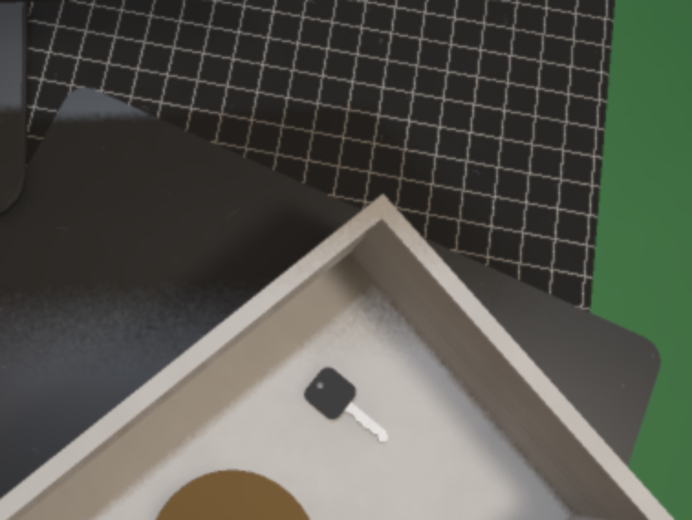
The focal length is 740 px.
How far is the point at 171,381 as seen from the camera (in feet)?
1.085

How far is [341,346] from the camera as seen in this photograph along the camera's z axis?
424 mm

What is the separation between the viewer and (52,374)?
389mm

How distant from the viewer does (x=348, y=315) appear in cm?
42.9

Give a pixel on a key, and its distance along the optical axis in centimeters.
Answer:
(339, 400), 41.4 centimeters

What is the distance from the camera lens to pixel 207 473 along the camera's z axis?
0.394m

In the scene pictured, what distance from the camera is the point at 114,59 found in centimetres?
43.8

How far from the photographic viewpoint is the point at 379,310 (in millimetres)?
434
